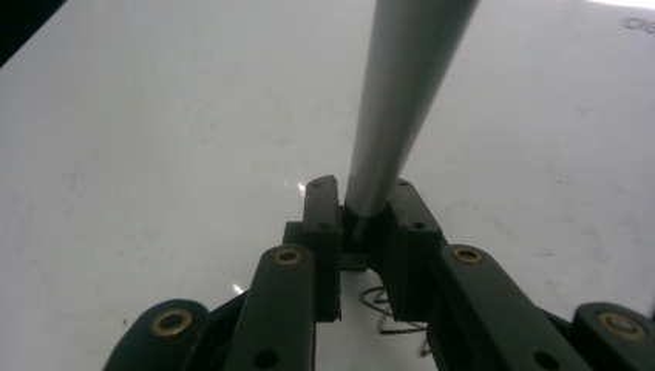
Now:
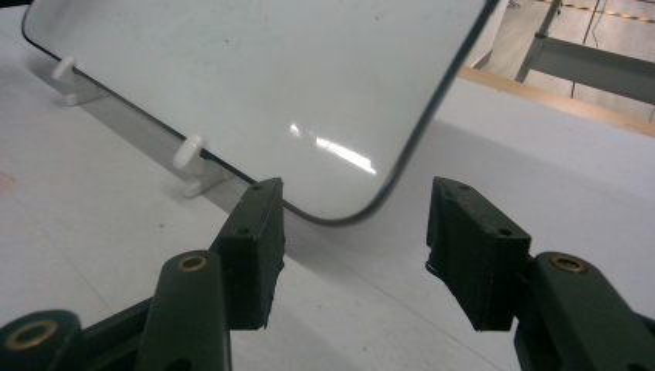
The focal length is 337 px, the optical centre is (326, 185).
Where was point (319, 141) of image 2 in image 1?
out of view
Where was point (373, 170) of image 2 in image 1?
out of view
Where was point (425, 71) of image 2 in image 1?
out of view
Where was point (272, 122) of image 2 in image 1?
out of view
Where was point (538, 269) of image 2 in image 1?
on the gripper
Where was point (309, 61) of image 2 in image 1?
out of view
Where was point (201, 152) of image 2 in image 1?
out of view
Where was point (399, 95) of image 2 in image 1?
out of view
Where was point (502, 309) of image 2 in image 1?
on the gripper
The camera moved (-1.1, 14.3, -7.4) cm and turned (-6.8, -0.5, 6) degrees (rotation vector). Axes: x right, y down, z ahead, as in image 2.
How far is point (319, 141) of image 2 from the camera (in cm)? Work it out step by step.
In image 1: out of view, so can't triangulate
Depth by eye ≈ 17.7 cm
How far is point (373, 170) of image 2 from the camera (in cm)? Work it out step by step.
In image 1: out of view, so can't triangulate
Depth by eye ≈ 16.3 cm
